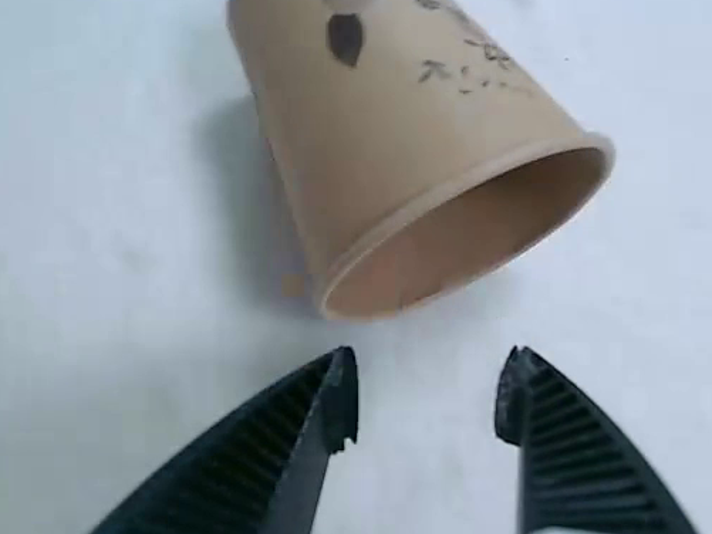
nearer to lens (the point at 668,54 / the point at 185,149): The point at 185,149
distance from the point at 134,40 to the point at 185,149: 3.8 centimeters
viewer distance to the point at 644,270: 19.8 centimeters
depth of the point at 536,46: 21.7 centimeters
the point at 628,68 distance from viewpoint: 21.7 centimeters
distance from camera to the point at 174,213: 18.1 centimeters
the point at 134,40 depth (from camera): 19.3 centimeters
the point at 628,68–the point at 644,270 distance: 7.1 centimeters
